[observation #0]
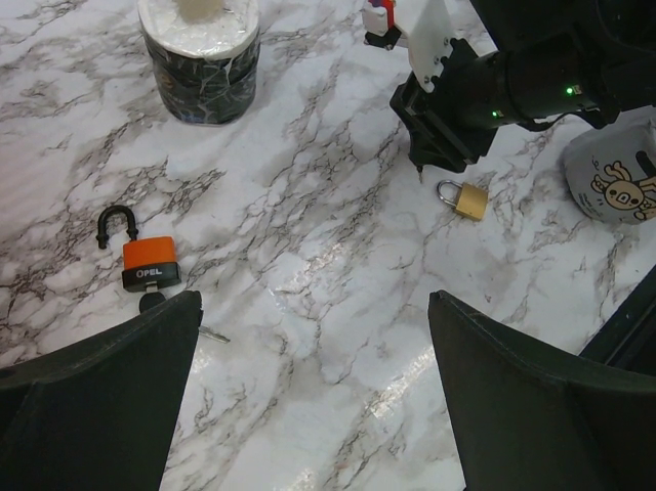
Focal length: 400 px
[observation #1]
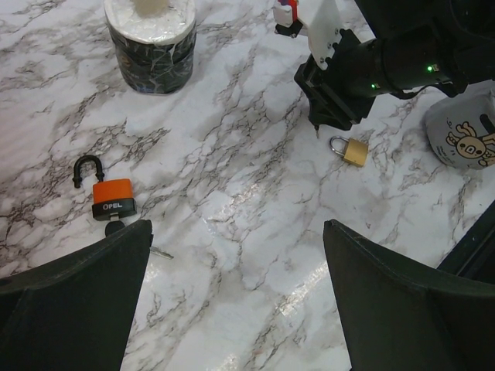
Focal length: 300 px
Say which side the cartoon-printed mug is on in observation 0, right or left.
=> right
